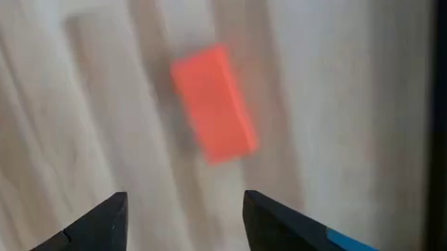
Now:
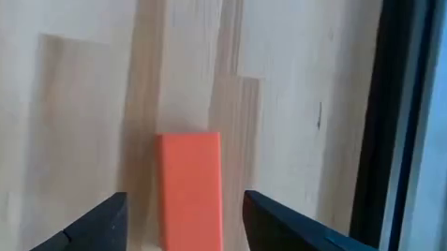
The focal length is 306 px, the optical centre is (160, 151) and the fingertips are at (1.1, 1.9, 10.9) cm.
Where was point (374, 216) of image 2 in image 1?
out of view
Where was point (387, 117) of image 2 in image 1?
out of view
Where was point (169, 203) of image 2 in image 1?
[192, 118]
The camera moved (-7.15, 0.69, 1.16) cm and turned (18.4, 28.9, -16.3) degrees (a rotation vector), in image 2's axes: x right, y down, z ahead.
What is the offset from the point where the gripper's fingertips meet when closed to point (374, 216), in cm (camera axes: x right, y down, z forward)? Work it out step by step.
In image 1: out of view, so can't triangulate
Estimated depth ~ 17.8 cm
Right of the camera ~ 12.6 cm
Down from the camera ~ 3.9 cm
Offset = (right, down, depth) - fingertips = (12.6, 3.9, 17.8) - (1.1, 1.9, 10.9) = (11.5, 2.0, 6.9) cm
Between the fingers? no
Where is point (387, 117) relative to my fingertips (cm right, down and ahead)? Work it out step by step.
In image 1: out of view, so can't triangulate
Estimated depth ~ 17.5 cm
Right of the camera ~ 13.2 cm
Down from the camera ~ -2.0 cm
Offset = (right, down, depth) - fingertips = (13.2, -2.0, 17.5) - (1.1, 1.9, 10.9) = (12.1, -3.9, 6.6) cm
Between the fingers? no
